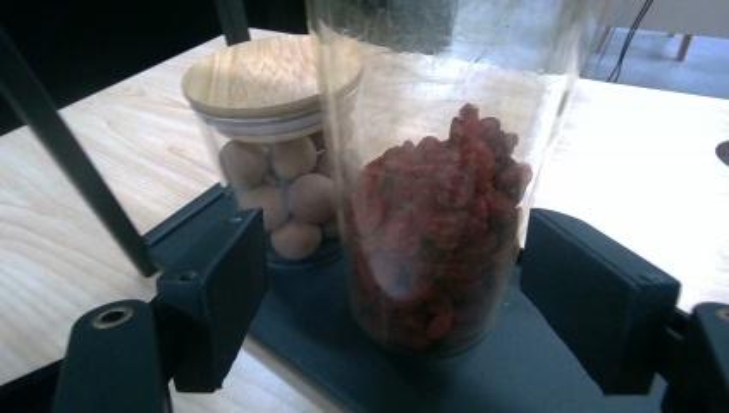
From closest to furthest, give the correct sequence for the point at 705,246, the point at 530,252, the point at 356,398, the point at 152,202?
the point at 530,252, the point at 356,398, the point at 705,246, the point at 152,202

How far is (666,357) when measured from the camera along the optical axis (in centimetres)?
6.4

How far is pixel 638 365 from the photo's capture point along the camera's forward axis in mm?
68

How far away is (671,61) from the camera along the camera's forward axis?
5.802 ft

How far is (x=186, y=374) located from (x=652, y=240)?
0.797 feet

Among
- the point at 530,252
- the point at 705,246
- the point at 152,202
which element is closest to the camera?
the point at 530,252

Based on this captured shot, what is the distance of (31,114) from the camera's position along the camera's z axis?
13.6cm

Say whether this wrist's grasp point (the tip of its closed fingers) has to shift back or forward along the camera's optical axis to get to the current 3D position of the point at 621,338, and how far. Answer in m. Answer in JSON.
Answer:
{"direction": "back", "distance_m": 0.046}

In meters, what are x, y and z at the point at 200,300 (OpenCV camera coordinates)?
(-0.028, 0.016, 0.065)

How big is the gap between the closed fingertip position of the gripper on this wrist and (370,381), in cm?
8.4

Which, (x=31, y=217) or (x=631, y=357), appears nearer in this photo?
(x=631, y=357)

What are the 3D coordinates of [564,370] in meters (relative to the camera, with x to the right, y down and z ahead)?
(0.086, 0.070, 0.159)

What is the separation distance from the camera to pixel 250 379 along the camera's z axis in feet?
0.550

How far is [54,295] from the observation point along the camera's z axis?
20.1 cm

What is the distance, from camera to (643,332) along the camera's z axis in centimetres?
6.6

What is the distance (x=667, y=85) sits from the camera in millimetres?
1603

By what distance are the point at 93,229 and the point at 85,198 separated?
92 millimetres

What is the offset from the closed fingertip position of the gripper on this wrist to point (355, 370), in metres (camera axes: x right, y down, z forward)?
(-0.013, 0.066, 0.052)

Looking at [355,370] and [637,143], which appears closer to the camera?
[355,370]

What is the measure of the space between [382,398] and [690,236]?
197 mm

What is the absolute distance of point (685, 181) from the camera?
24.7 cm

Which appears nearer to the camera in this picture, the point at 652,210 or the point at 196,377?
the point at 196,377

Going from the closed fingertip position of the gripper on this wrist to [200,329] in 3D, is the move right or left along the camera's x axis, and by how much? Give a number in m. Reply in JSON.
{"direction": "left", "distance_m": 0.038}

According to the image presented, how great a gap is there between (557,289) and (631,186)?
21.2cm

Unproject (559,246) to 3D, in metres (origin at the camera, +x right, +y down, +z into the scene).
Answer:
(0.043, 0.009, 0.082)

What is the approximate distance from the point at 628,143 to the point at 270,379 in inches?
11.68
